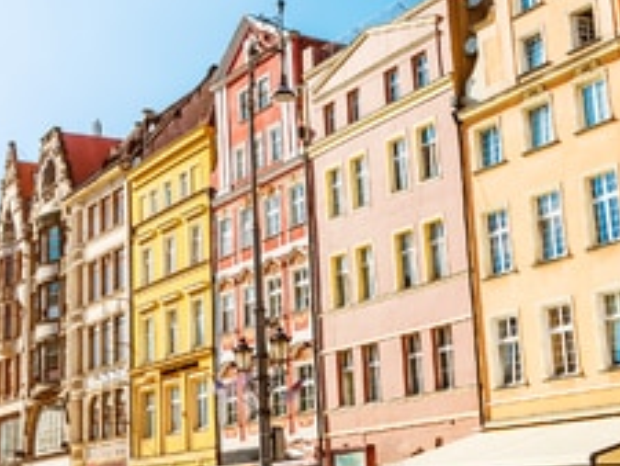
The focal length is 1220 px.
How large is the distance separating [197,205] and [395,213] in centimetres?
1136

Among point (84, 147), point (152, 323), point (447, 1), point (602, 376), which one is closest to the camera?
point (602, 376)

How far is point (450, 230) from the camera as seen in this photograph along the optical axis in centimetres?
3425

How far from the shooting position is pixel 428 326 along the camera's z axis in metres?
34.6

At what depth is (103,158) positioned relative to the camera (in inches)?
2367

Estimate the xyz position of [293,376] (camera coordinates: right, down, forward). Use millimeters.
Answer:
(-560, 4627, 39607)

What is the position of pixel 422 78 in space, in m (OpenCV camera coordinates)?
(3.30, -4.55, 36.28)

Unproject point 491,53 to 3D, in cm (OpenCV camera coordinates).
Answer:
(496, -493, 3400)

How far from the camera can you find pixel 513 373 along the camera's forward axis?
105 feet

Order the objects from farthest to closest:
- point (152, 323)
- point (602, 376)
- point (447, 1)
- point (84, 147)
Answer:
1. point (84, 147)
2. point (152, 323)
3. point (447, 1)
4. point (602, 376)

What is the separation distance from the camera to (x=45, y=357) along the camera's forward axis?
56.0 meters

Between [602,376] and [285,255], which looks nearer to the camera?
[602,376]

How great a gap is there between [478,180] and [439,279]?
2.97m

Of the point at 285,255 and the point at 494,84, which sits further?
the point at 285,255

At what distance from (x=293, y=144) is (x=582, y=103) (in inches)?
506

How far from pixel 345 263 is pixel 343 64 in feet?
21.3

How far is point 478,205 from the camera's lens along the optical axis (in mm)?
33797

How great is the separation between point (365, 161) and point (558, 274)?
8961 millimetres

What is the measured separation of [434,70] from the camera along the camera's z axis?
35.7 m

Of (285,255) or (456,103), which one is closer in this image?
(456,103)

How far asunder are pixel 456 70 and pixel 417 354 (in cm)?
811

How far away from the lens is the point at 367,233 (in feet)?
123

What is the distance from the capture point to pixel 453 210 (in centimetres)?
3431
